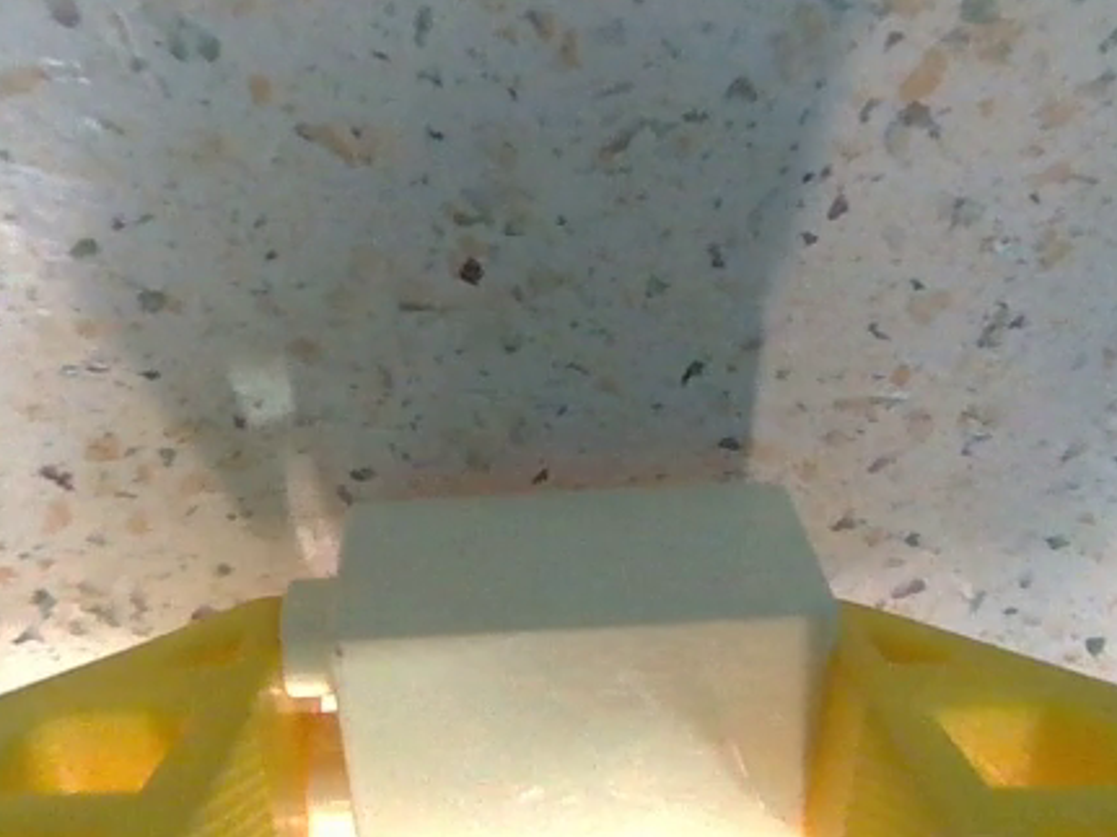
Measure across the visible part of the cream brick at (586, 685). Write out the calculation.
Real size ~ 4.2 cm
Edges: (291, 685), (820, 685)
Size in the image = 820 - 291 = 529 px
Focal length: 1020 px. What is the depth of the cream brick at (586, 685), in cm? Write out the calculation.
Distance = focal length * real size / size in the image = 1020 * 4.2 / 529 = 8.1 cm
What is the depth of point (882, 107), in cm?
8.0
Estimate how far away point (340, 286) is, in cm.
8.2
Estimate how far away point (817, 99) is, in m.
0.08
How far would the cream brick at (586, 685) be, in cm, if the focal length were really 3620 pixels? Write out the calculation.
Distance = focal length * real size / size in the image = 3620 * 4.2 / 529 = 28.7 cm
